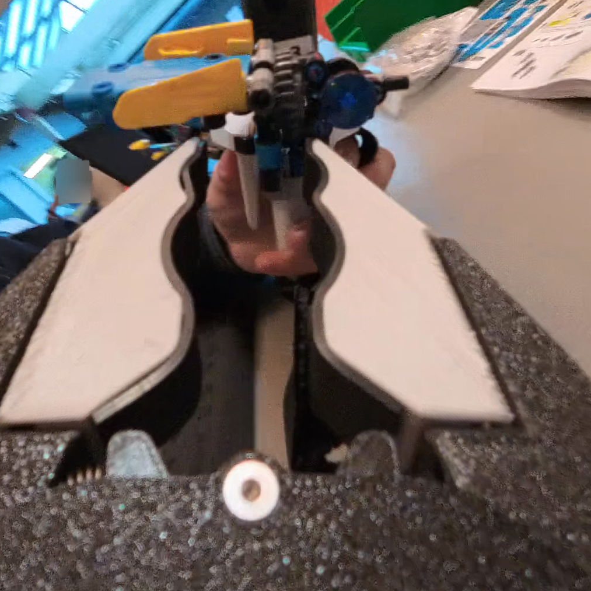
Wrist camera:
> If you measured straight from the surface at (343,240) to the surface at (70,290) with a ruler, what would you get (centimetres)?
A string stretched from the surface at (343,240) to the surface at (70,290) would measure 5.1cm.
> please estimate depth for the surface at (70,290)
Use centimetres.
Along the camera's viewing axis, the surface at (70,290) is 8.1cm out.
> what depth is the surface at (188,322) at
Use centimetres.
The image puts the surface at (188,322) at a depth of 7.8cm.
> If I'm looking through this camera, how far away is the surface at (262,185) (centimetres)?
The distance from the camera to the surface at (262,185) is 14.4cm.
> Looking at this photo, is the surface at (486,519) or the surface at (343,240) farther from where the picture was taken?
Depth comparison of the surface at (486,519) and the surface at (343,240): the farther is the surface at (343,240).
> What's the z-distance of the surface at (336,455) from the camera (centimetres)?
The image puts the surface at (336,455) at a depth of 24.7cm.
